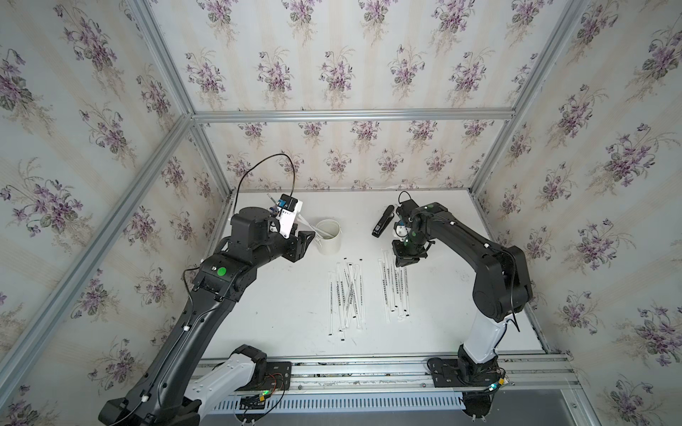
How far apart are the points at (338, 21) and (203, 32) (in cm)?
40.5
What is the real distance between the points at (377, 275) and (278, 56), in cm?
81.8
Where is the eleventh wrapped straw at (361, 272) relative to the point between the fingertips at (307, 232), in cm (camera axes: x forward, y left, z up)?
27.6, -16.0, -16.5
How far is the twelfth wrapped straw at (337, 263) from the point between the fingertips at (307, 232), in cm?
34.4
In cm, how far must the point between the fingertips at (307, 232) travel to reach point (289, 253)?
10.1
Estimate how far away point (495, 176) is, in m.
1.145
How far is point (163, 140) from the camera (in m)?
0.831
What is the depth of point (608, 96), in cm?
66.8
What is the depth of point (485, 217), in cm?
119.9
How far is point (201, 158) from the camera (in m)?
1.070
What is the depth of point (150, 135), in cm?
77.9
